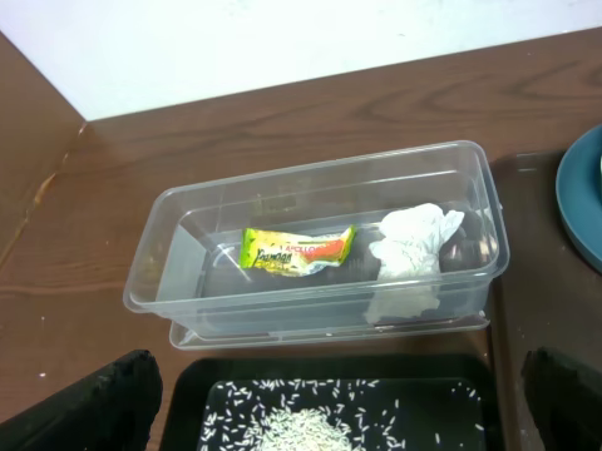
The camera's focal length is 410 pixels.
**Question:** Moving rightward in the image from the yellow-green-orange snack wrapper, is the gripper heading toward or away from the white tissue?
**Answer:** Toward

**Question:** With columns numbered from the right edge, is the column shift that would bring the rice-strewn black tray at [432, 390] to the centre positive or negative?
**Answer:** Positive

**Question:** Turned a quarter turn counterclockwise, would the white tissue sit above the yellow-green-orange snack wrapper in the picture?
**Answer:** Yes

